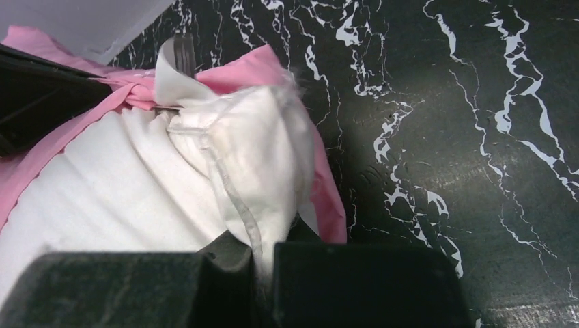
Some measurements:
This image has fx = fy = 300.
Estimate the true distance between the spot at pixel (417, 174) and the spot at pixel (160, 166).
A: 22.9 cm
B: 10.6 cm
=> A: 22.9 cm
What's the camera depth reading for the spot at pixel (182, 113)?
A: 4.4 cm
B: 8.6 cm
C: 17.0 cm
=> C: 17.0 cm
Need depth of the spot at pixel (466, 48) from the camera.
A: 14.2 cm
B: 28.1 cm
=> B: 28.1 cm
